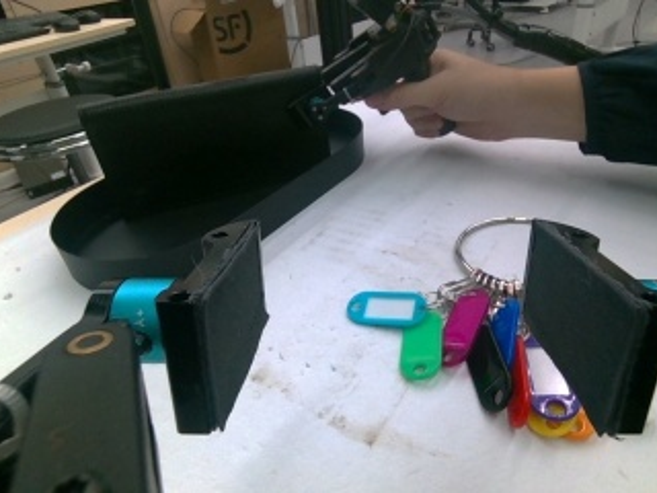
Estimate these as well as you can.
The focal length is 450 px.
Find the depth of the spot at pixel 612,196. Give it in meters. 0.335 meters
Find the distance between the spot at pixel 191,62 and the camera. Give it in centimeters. 268.2 centimeters
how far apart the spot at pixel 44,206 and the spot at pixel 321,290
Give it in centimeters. 31.3 centimeters
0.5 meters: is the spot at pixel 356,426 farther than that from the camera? no
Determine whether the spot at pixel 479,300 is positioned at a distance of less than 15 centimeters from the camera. no
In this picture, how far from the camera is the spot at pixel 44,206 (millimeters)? 438 millimeters
